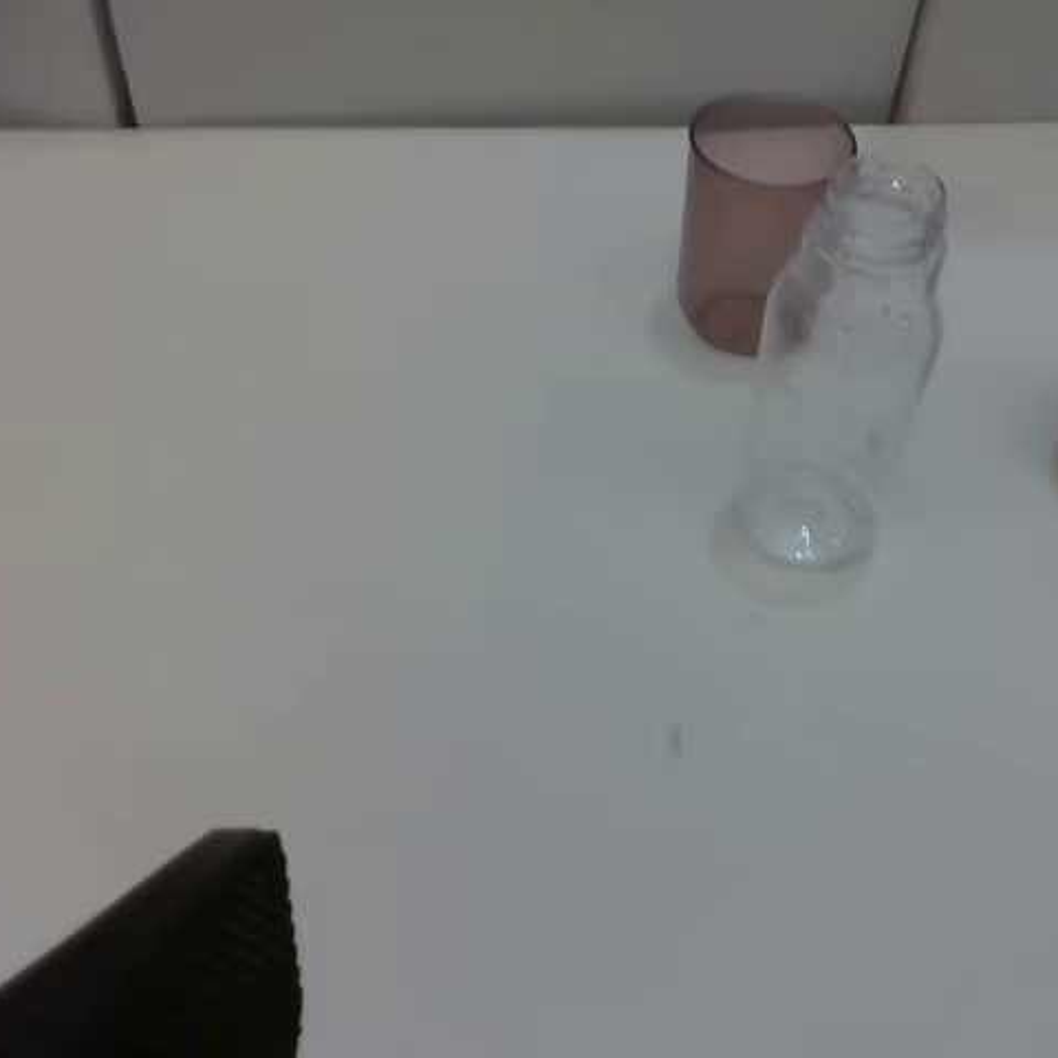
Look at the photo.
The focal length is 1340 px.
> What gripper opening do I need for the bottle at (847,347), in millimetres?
Approx. 59 mm
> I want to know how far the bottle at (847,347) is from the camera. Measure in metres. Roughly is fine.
Approx. 0.44 m
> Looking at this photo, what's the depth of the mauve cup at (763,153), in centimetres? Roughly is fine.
Approx. 58 cm
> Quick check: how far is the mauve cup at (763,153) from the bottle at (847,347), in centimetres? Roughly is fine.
Approx. 18 cm
